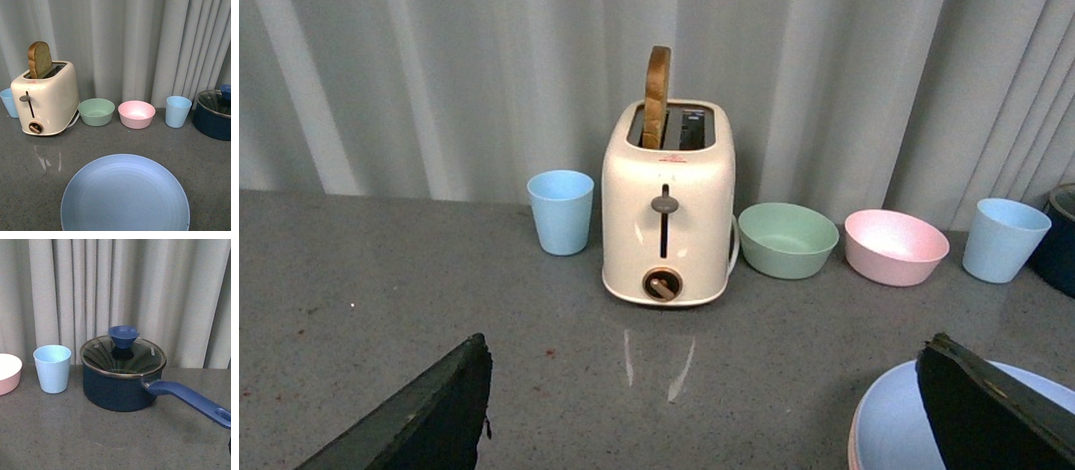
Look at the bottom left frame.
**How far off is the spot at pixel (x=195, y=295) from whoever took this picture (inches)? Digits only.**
25.9

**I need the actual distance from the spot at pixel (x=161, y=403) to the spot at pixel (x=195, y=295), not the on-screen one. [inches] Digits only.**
9.9

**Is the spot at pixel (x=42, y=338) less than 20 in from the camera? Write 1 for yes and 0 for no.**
0

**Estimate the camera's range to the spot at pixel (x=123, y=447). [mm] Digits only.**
470

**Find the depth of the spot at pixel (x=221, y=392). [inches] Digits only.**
25.4

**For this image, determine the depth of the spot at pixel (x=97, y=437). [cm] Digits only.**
48.6

